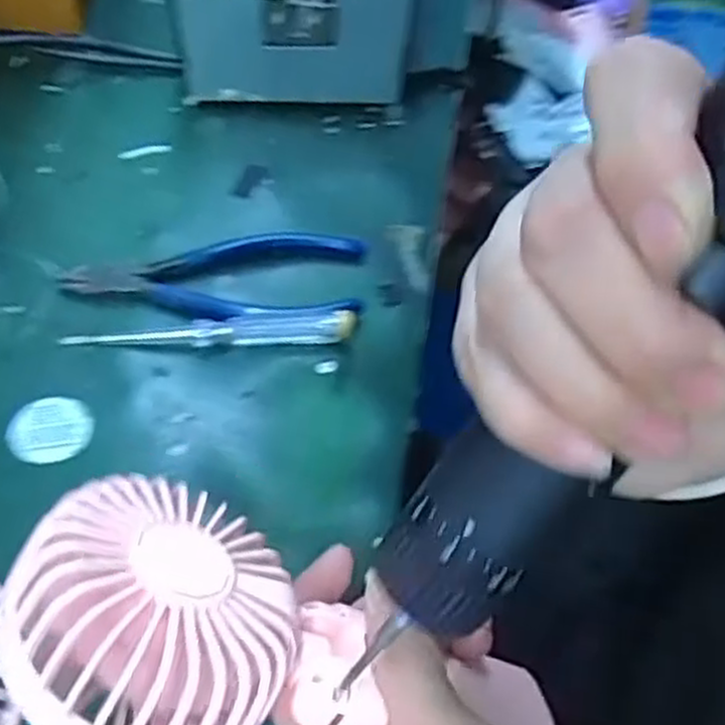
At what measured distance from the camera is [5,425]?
0.361m

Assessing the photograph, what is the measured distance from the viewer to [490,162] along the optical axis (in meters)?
0.856

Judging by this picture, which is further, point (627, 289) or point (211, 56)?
point (211, 56)

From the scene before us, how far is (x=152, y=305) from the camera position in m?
0.401

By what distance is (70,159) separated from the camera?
44.1 centimetres

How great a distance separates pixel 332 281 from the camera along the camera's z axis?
16.66 inches

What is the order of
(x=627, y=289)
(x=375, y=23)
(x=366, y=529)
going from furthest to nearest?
(x=375, y=23), (x=366, y=529), (x=627, y=289)

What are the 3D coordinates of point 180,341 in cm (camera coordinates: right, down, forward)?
(-9.0, -1.0, 38.8)

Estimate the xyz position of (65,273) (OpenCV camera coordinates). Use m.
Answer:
(-0.152, -0.046, 0.397)

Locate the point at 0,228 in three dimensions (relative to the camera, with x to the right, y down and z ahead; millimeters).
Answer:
(-192, -71, 406)

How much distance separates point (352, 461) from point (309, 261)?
11.1 cm

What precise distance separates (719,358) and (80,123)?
0.393m

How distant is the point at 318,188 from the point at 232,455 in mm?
170

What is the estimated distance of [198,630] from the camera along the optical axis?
223 mm

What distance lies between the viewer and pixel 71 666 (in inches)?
8.27

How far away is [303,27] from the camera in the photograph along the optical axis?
1.386ft

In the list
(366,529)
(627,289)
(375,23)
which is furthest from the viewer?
(375,23)

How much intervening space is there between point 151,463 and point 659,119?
0.270 meters

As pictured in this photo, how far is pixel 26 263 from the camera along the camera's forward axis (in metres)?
0.396

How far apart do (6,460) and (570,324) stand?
0.905 feet

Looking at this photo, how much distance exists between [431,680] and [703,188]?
161mm

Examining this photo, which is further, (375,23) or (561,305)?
(375,23)

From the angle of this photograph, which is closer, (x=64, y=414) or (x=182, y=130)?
(x=64, y=414)
